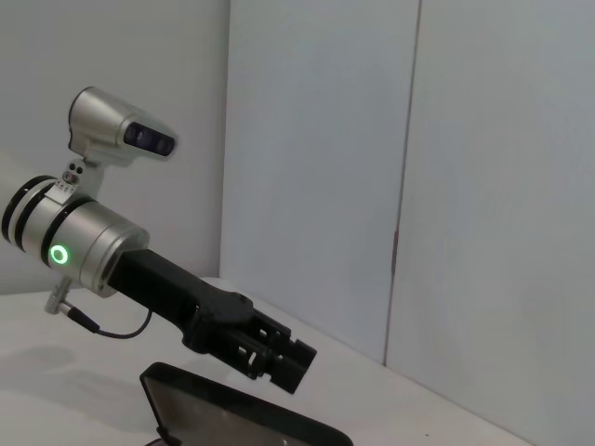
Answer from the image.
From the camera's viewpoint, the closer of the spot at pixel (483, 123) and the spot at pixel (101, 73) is the spot at pixel (483, 123).
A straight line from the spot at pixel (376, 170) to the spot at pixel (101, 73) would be 16.8 inches long.
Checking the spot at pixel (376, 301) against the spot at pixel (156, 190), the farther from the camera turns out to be the spot at pixel (156, 190).
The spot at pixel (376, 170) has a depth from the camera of 24.1 inches.
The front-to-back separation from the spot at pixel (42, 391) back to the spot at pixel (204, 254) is 18.3 inches.
